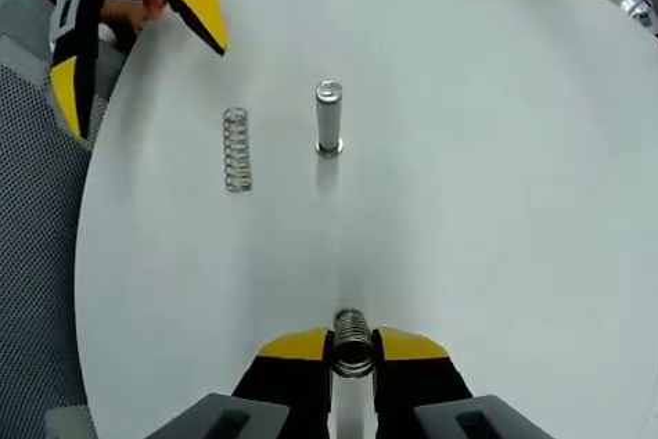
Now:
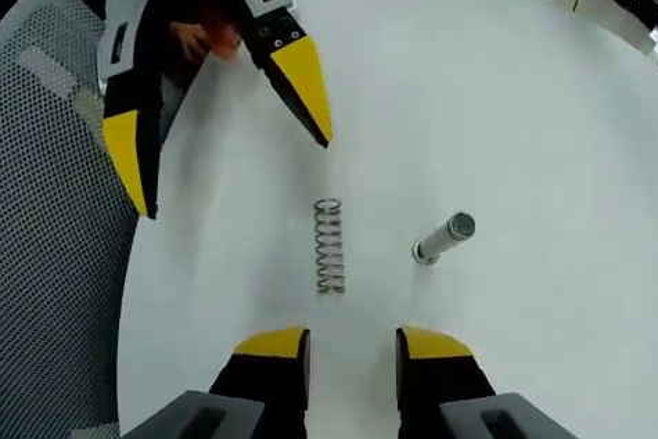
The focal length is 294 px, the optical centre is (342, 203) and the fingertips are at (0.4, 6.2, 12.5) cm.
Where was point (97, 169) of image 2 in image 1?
[60, 145]
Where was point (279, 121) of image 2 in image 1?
[203, 61]
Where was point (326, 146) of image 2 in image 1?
[222, 54]
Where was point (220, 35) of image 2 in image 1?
out of view
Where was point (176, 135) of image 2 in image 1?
[120, 91]
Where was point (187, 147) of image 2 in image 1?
[129, 98]
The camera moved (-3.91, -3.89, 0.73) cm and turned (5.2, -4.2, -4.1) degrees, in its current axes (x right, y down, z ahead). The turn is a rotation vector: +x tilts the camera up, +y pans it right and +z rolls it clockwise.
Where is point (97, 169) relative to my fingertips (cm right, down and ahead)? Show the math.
Match in image 1: (60, 145)
Lens distortion: too large to triangulate
Depth ≈ 16.8 cm
Right of the camera ≈ -19.0 cm
Down from the camera ≈ -2.6 cm
Offset = (right, down, depth) - fingertips = (-19.0, -2.6, 16.8) - (0.4, 6.2, 12.5) = (-19.4, -8.8, 4.3) cm
Between the fingers? no
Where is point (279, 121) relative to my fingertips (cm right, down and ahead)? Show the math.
Match in image 1: (203, 61)
Lens distortion: too large to triangulate
Depth ≈ 20.0 cm
Right of the camera ≈ -4.5 cm
Down from the camera ≈ -5.8 cm
Offset = (right, down, depth) - fingertips = (-4.5, -5.8, 20.0) - (0.4, 6.2, 12.5) = (-4.9, -12.0, 7.5) cm
Between the fingers? no
